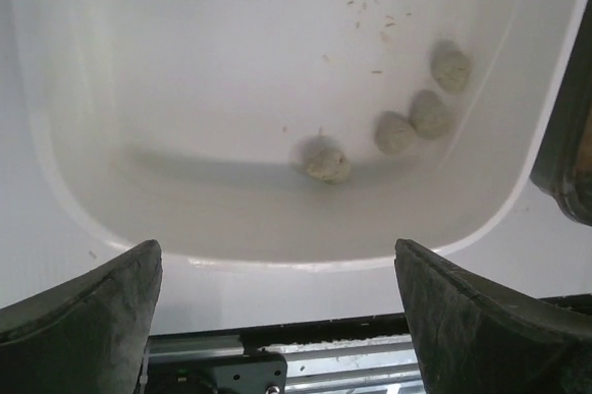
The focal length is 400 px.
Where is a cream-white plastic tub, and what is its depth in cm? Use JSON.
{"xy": [181, 74], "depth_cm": 28.7}
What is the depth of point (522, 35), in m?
0.289
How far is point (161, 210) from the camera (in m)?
0.281
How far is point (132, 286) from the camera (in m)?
0.121
